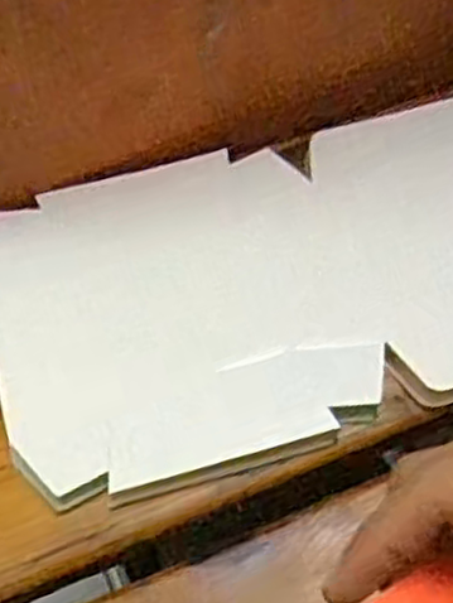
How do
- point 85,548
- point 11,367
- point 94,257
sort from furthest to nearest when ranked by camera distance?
point 94,257 → point 11,367 → point 85,548

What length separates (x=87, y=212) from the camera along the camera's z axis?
1.638ft

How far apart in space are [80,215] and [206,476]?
0.546 ft

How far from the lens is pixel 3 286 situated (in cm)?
46.8

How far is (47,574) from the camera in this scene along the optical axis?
395 mm

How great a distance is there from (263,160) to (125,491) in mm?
204

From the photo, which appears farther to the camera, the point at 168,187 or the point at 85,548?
the point at 168,187

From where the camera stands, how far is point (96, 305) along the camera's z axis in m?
0.477

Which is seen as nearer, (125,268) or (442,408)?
(442,408)

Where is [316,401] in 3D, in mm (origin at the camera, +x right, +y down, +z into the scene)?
(42, 47, 426)

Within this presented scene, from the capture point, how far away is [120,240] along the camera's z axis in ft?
1.627

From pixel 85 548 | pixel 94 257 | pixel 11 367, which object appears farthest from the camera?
pixel 94 257

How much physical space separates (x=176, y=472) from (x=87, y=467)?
0.039 metres

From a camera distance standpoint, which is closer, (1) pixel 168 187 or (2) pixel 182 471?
(2) pixel 182 471

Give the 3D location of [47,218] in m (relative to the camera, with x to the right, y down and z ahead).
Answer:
(-0.095, -0.043, 0.495)

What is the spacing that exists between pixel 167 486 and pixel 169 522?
0.67 inches

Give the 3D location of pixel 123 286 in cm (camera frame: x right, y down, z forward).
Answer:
(-5.4, -0.7, 48.5)

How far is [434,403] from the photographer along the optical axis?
43.0 centimetres

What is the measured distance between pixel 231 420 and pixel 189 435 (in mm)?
21

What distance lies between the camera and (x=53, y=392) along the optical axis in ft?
1.434

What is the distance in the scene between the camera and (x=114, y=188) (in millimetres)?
507

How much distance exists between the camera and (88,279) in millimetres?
482
